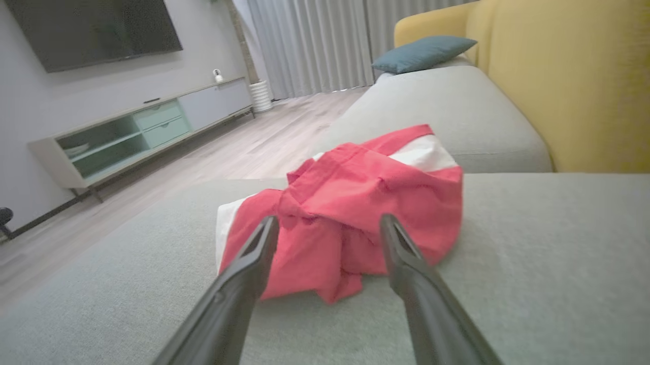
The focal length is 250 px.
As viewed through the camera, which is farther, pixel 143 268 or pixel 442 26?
pixel 442 26

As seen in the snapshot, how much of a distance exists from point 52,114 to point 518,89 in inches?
106.27

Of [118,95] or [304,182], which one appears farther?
[118,95]

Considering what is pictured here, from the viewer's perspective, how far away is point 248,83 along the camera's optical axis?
3.243 metres

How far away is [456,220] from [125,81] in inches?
112.35

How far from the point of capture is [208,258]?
0.307 meters

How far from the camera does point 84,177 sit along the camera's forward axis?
5.499ft

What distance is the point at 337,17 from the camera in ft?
10.452

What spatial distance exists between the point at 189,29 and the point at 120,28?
83.5 centimetres

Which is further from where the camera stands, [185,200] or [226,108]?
[226,108]

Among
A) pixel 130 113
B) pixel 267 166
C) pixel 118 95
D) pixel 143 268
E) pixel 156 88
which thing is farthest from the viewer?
pixel 156 88

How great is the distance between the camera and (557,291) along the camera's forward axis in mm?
178

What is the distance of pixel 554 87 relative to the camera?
495 mm

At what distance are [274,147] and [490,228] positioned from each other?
1.835 m

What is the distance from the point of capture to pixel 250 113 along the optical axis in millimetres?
3406

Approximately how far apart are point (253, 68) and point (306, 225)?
3.695 metres

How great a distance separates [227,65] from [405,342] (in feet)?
12.254

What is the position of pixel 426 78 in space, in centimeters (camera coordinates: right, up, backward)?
(44.5, 54.7, -109.0)

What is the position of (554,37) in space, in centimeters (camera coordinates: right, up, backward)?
(48.3, 34.9, -50.0)

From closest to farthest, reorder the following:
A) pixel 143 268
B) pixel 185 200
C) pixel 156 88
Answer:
pixel 143 268 → pixel 185 200 → pixel 156 88

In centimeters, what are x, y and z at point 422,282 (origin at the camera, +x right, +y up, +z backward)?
(2.9, -2.4, -7.4)

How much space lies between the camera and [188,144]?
2696mm

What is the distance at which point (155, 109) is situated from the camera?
2035 millimetres
